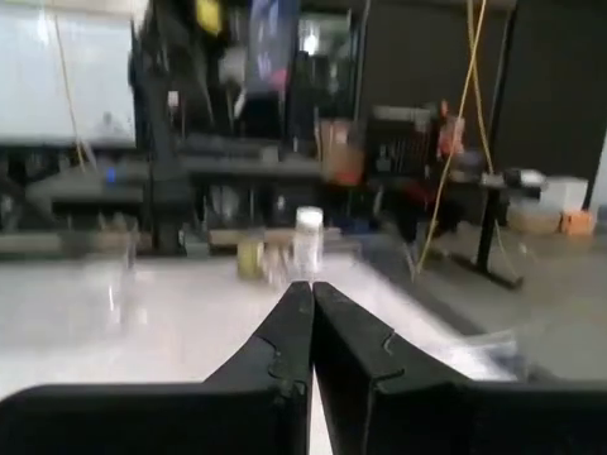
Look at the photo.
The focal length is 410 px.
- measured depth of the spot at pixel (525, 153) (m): 4.15
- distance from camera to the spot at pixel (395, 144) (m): 2.48
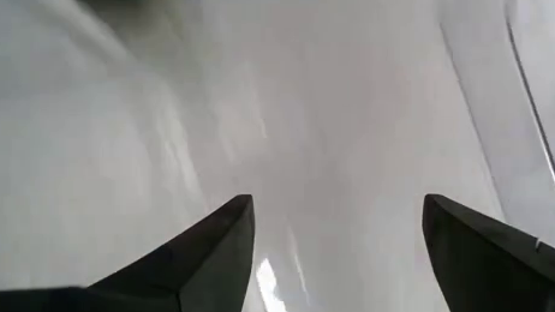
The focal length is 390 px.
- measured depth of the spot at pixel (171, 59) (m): 0.29
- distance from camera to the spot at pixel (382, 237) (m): 0.30
